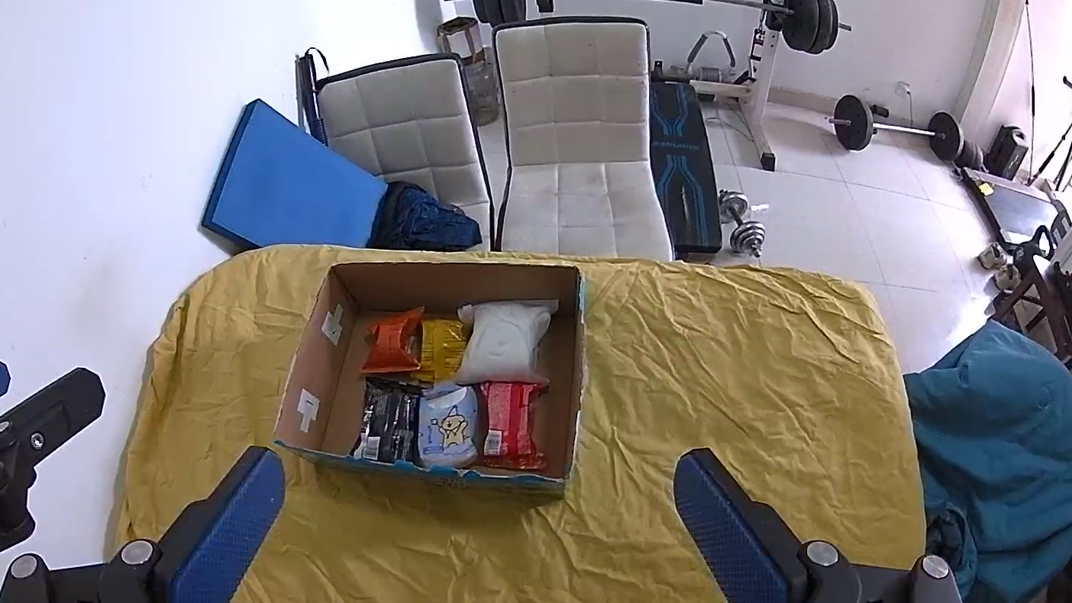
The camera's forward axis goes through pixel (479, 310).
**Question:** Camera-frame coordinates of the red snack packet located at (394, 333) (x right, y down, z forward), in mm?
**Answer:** (-102, 21, 583)

